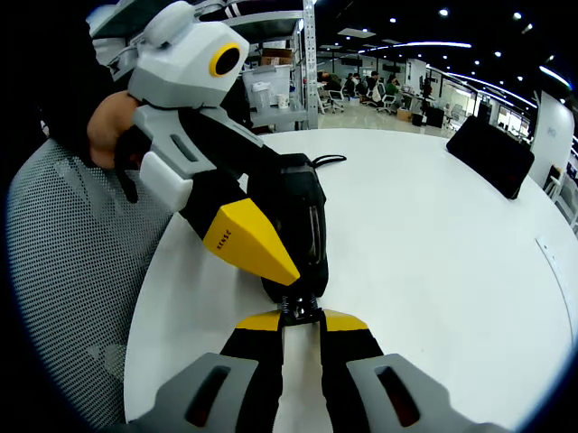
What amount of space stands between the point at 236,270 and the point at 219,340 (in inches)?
2.47

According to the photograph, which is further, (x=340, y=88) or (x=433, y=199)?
(x=340, y=88)

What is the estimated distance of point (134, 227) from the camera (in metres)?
0.17

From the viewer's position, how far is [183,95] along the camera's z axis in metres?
0.09

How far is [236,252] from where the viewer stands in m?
0.09

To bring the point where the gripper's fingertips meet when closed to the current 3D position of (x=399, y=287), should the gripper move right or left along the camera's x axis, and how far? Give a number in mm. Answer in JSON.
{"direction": "right", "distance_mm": 78}

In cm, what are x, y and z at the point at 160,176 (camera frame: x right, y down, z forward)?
(-6.7, -2.2, 7.6)

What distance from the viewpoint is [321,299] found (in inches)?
5.16

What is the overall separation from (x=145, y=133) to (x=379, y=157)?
0.33 m

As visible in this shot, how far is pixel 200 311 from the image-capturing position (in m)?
0.12

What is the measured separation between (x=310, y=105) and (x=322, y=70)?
488.6 cm

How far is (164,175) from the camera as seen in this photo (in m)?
0.08

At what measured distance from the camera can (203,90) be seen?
0.340 feet

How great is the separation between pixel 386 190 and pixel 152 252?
309mm

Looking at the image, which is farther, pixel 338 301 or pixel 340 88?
pixel 340 88

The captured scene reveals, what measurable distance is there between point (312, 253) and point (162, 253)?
6.74 inches

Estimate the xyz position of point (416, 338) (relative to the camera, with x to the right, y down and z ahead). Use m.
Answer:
(0.085, 0.083, 0.097)

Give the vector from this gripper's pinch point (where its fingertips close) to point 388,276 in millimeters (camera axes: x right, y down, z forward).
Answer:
(71, -17, 13)

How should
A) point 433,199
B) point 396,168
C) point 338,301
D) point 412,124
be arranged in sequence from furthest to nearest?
1. point 412,124
2. point 396,168
3. point 433,199
4. point 338,301

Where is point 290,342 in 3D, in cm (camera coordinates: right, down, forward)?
(-0.4, 8.0, 10.8)

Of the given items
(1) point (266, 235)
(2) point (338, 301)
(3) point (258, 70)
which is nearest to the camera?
(1) point (266, 235)

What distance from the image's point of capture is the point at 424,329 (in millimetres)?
100

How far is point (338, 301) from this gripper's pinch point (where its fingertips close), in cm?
2.7

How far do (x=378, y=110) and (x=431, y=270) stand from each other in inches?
199.91

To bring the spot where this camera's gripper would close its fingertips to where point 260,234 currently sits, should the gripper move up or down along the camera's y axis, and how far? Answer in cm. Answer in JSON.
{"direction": "up", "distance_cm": 5.6}

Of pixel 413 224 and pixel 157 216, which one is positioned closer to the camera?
pixel 413 224

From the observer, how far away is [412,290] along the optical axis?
0.13m
